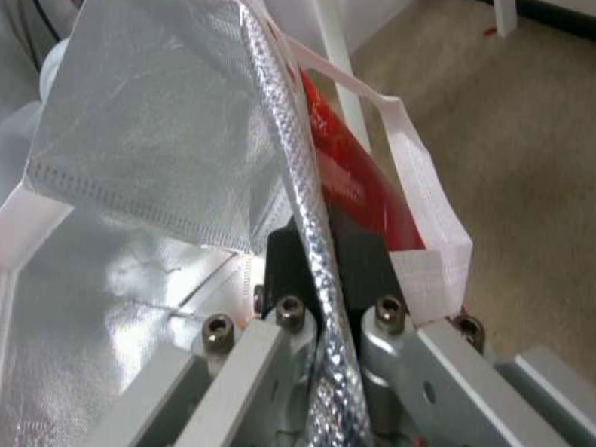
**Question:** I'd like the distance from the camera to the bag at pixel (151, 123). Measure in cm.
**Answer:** Roughly 19.3 centimetres

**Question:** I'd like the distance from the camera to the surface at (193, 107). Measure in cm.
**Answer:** Roughly 18.7 centimetres

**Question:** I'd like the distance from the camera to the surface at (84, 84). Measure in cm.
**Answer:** Roughly 18.0 centimetres

